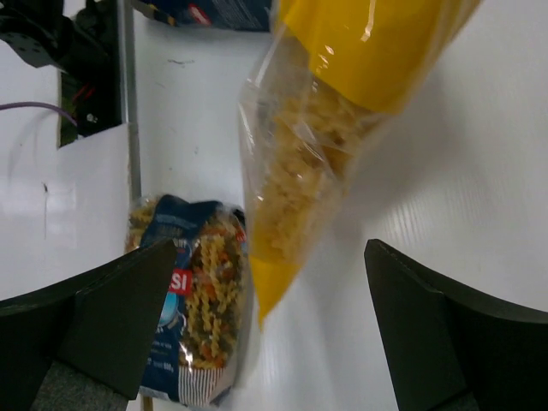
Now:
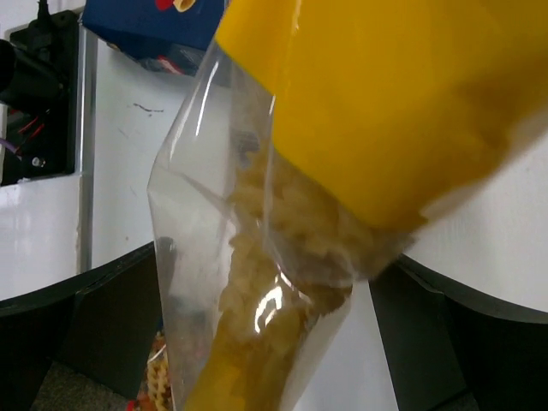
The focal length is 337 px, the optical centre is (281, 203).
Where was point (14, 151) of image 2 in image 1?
[69, 116]
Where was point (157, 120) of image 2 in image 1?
[189, 70]
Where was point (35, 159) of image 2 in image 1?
[89, 115]
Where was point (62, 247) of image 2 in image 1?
[115, 185]
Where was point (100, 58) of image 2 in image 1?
[137, 28]
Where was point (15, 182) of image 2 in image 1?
[72, 141]
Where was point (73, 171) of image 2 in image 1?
[120, 122]
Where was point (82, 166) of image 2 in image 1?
[128, 117]
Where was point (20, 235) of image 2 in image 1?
[80, 183]
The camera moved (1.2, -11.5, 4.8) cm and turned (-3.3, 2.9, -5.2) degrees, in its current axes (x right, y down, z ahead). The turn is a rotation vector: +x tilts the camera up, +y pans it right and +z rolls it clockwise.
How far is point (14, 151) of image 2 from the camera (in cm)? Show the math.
In image 1: (69, 116)
Lens distortion: small
Without the rotation = (69, 116) rotated by (3.3, -2.9, 5.2) degrees = (50, 71)
Parallax in y = 71 - 151 = -80 px
Pixels from centre = 71 - 203 = -132 px
Depth = (focal length * move down - pixels from centre * move ahead) / parallax = (337 * (-11.5) - (-132) * 4.8) / (-80) = (-3875.5 - (-633.6)) / (-80) = -3241.9 / (-80) = 40.5 cm
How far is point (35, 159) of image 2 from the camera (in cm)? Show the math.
In image 1: (89, 115)
Lens distortion: small
Without the rotation = (89, 115) rotated by (3.3, -2.9, 5.2) degrees = (72, 72)
Parallax in y = 72 - 159 = -87 px
Pixels from centre = 72 - 203 = -131 px
Depth = (focal length * move down - pixels from centre * move ahead) / parallax = (337 * (-11.5) - (-131) * 4.8) / (-87) = (-3875.5 - (-628.8)) / (-87) = -3246.7 / (-87) = 37.3 cm
